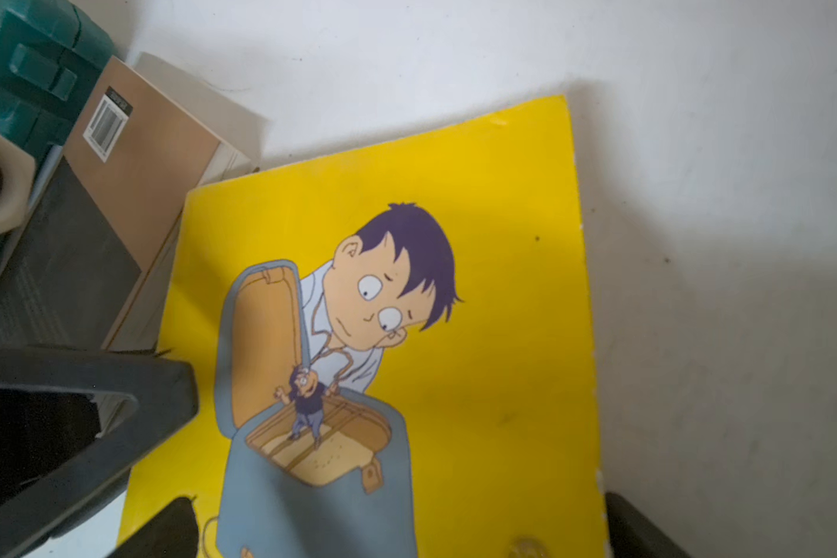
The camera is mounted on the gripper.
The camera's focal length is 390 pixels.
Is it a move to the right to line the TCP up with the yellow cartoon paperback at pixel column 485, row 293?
Yes
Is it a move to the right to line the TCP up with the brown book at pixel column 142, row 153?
No
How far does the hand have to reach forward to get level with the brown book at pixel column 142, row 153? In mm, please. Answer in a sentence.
To be level with the brown book at pixel column 142, row 153, the gripper must still advance 134 mm.
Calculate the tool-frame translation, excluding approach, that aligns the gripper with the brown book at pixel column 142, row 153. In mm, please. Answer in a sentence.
The in-plane displacement from the gripper axis to the brown book at pixel column 142, row 153 amounts to 119 mm left and 61 mm up.
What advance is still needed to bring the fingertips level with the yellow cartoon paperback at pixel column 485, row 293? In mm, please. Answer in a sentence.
Along the tool axis, the yellow cartoon paperback at pixel column 485, row 293 sits beyond the tool tip by 27 mm.
